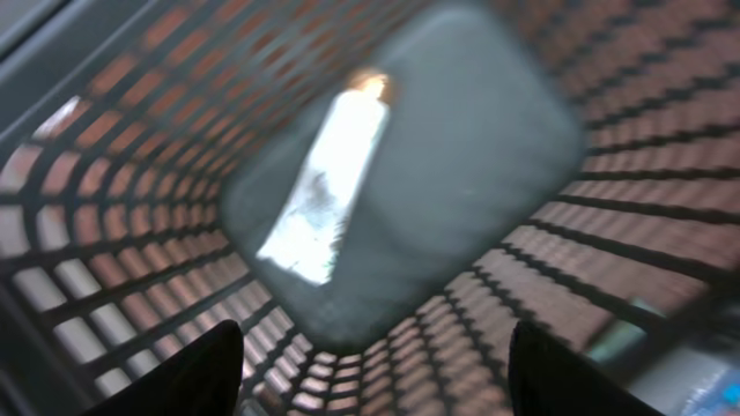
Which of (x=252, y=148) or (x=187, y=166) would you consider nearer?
(x=187, y=166)

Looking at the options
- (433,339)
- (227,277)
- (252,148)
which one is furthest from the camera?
(252,148)

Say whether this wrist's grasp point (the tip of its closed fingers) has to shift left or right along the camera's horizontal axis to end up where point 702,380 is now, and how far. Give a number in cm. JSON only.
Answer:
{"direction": "right", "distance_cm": 12.8}

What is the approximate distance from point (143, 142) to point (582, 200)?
35.0 centimetres

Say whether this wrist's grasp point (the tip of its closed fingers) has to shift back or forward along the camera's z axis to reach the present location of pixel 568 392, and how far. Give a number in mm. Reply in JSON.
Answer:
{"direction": "back", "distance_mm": 32}

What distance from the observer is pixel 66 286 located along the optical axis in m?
0.21

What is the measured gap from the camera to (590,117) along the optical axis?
356 mm

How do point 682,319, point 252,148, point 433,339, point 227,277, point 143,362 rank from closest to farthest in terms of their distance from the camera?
point 682,319, point 143,362, point 433,339, point 227,277, point 252,148

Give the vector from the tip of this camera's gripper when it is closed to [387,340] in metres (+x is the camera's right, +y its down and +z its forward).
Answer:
(0.017, 0.096, 0.275)

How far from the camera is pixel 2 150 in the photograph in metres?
0.19

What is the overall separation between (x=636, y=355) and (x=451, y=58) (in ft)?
1.04

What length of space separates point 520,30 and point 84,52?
0.35m

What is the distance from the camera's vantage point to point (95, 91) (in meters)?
0.20

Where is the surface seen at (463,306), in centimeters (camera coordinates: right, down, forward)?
(7.8, 8.3, 31.9)

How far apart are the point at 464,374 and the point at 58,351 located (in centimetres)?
22.6

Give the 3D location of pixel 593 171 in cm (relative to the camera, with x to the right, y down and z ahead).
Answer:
(20.9, -3.6, 35.1)

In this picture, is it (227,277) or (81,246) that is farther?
(227,277)

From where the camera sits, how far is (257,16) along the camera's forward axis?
0.23 meters

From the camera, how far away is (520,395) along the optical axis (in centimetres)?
7.9

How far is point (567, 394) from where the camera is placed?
0.06m

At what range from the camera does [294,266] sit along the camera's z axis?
0.39 metres

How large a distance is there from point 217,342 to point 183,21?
189mm

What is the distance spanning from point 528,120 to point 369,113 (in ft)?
0.55

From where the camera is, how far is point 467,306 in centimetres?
31.4

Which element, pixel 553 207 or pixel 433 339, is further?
pixel 553 207

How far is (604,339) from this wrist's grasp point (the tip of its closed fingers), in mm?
152

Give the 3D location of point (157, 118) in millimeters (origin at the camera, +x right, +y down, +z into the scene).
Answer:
(-142, -60, 248)
